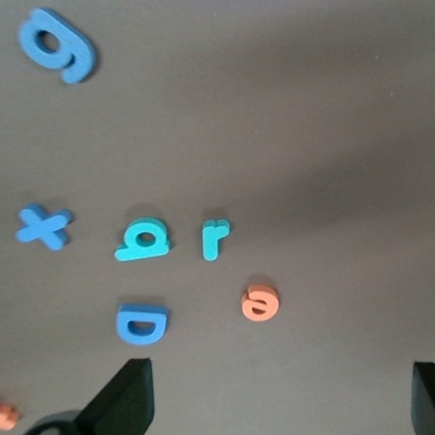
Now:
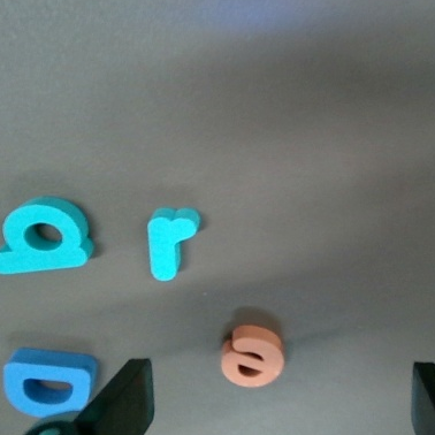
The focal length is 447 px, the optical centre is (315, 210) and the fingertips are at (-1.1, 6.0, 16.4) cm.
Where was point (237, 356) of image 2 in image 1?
[251, 302]
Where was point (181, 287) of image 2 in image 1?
[218, 264]
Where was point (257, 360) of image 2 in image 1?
[263, 304]
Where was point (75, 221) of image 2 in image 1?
[163, 230]
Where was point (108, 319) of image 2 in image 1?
[176, 284]
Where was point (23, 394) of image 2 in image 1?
[127, 330]
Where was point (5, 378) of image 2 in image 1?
[117, 321]
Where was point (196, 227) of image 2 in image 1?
[228, 230]
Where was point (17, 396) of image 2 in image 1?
[123, 332]
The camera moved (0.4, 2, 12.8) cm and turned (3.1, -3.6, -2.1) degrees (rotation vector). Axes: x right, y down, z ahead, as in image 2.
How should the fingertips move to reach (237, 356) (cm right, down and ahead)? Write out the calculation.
In image 1: (251, 302)
Lens distortion: small
Without the rotation = (251, 302) rotated by (-3.1, 3.6, 2.1) degrees = (275, 325)
Shift in x = 275 - 237 = 38 px
Pixels from centre = 275 - 315 = -40 px
Depth = (focal length * move right - pixels from centre * move ahead) / shift = (447 * 0.4 - (-40) * 12.8) / 38 = (178.8 - (-512)) / 38 = 690.8 / 38 = 18.2 cm
Right of the camera = (x - centre x) * depth / focal length = (237 - 315) * 18.2 / 447 = -3.2 cm
Down from the camera = (y - centre y) * depth / focal length = (356 - 210) * 18.2 / 447 = 5.9 cm
Offset = (right, down, depth) - fingertips = (-3.2, 5.9, 18.2) - (-1.1, 6.0, 16.4) = (-2.1, -0.1, 1.8) cm
Between the fingers? no
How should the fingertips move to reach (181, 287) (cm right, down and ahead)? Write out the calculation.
In image 1: (218, 264)
Lens distortion: small
Without the rotation = (218, 264) rotated by (-3.1, 3.6, 2.1) degrees = (244, 285)
Shift in x = 244 - 181 = 63 px
Pixels from centre = 244 - 315 = -71 px
Depth = (focal length * move right - pixels from centre * move ahead) / shift = (447 * 0.4 - (-71) * 12.8) / 63 = (178.8 - (-908.8)) / 63 = 1087.6 / 63 = 17.3 cm
Right of the camera = (x - centre x) * depth / focal length = (181 - 315) * 17.3 / 447 = -5.2 cm
Down from the camera = (y - centre y) * depth / focal length = (287 - 210) * 17.3 / 447 = 3.0 cm
Offset = (right, down, depth) - fingertips = (-5.2, 3.0, 17.3) - (-1.1, 6.0, 16.4) = (-4.1, -3.0, 0.9) cm
Between the fingers? no
